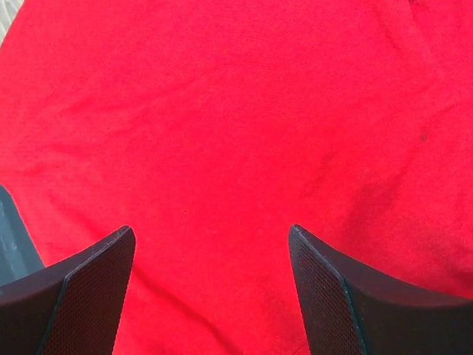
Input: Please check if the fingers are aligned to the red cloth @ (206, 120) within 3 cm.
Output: No
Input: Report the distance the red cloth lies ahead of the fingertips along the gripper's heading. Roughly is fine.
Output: 15 cm
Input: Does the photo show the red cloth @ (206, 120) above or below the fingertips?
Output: Above
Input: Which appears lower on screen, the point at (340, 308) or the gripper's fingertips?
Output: The point at (340, 308)
